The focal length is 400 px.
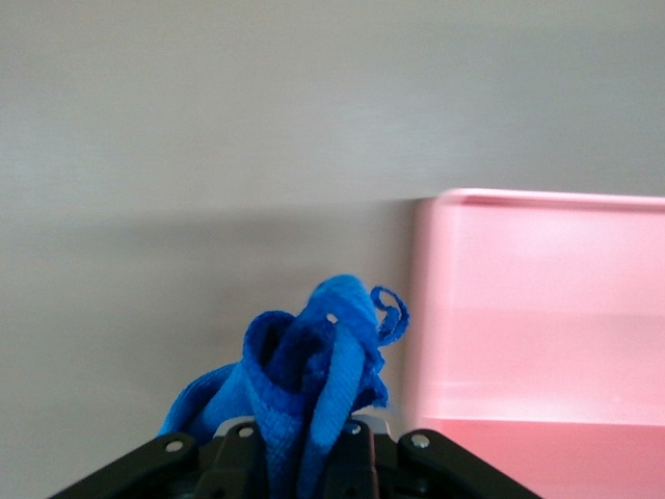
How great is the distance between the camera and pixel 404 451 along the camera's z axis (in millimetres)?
107

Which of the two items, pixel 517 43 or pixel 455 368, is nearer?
pixel 517 43

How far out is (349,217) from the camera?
365 mm

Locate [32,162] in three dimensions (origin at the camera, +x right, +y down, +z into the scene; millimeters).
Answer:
(-269, -79, 354)

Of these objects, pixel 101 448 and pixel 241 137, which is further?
pixel 101 448

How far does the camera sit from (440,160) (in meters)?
0.36

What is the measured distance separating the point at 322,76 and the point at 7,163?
0.29 m

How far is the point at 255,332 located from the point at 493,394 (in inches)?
13.20

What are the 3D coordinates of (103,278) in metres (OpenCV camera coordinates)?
(-0.216, 0.025, 0.372)

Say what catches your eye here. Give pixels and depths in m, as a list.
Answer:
- wad (312, 386): 0.121 m
- bin (540, 301): 0.377 m

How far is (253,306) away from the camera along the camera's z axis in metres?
0.38

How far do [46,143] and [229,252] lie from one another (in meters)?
0.18

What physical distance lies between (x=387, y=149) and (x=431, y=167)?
4.3 cm

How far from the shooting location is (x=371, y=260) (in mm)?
372

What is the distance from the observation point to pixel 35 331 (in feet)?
1.25

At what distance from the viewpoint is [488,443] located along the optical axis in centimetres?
37.1

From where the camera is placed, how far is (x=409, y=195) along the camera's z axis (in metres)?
0.36

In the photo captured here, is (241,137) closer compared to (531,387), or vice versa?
(241,137)
